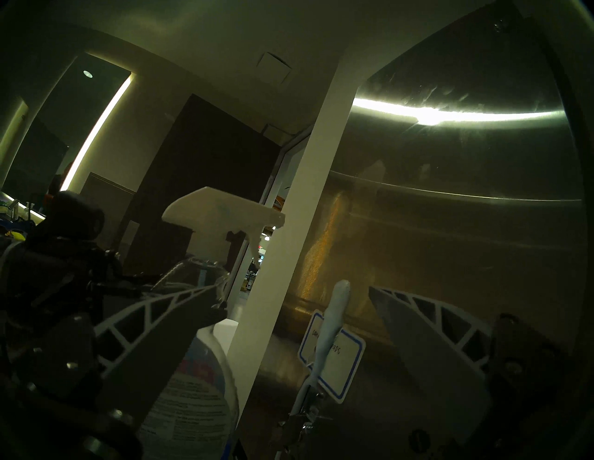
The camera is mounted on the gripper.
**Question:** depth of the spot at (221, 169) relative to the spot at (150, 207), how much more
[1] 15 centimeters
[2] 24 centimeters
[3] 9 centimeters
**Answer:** 2

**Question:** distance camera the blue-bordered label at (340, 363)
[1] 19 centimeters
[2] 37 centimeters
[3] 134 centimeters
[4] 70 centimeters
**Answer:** 1

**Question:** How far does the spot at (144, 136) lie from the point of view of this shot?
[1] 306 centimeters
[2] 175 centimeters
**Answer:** 2

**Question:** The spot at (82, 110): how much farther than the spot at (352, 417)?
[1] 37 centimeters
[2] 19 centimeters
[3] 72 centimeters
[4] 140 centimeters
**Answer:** 4

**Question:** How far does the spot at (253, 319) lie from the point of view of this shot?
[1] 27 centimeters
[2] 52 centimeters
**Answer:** 2

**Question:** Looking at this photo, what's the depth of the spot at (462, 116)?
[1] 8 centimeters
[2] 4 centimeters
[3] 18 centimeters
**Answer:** 3

